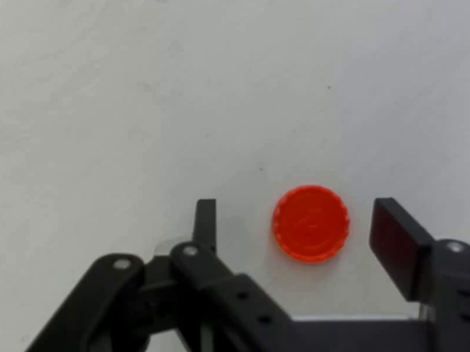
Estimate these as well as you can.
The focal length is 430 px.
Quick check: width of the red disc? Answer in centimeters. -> 3.3 centimeters
